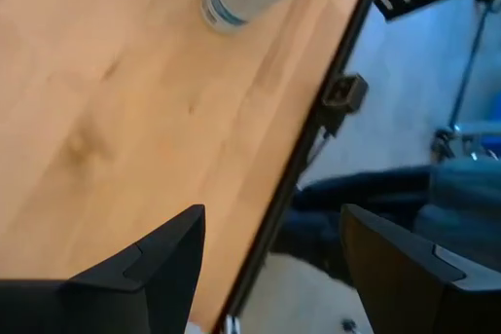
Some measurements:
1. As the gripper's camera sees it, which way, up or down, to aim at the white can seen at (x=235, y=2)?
up
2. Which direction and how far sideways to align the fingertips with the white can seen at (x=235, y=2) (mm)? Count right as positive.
-17
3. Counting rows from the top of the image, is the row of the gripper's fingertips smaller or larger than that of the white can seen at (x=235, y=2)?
larger
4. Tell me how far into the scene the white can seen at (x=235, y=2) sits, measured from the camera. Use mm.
296
